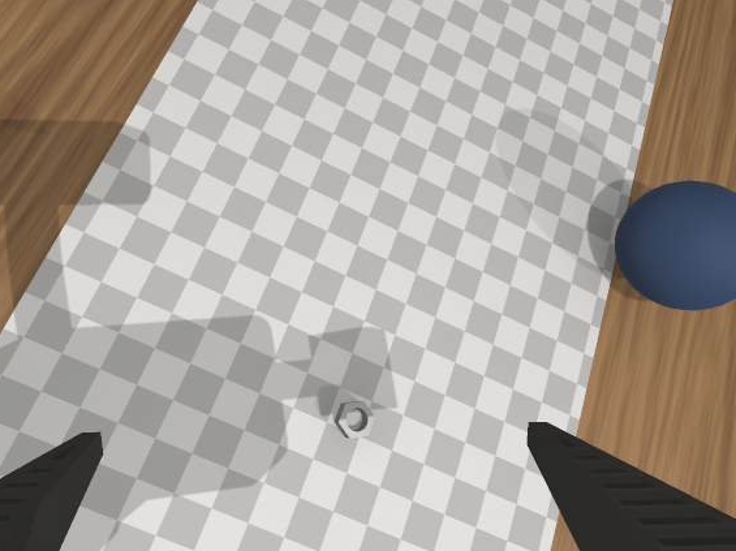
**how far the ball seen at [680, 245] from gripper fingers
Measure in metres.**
The Euclidean distance from the gripper fingertips to the ball seen at [680, 245] is 0.182 metres.

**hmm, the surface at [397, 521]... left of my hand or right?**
With respect to the fingers, the surface at [397, 521] is located on the right.

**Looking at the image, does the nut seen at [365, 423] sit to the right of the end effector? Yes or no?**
yes

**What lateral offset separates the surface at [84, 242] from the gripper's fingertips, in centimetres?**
Measured sideways from the fingers, the position of the surface at [84, 242] is 8.7 centimetres left.

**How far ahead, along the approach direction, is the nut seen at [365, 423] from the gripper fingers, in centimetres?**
The nut seen at [365, 423] lies ahead of the gripper tips, along the gripper axis, by 8.2 centimetres.

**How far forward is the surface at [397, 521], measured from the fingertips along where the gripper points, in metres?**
The approach-axis offset between the TCP and the surface at [397, 521] is 0.072 metres.

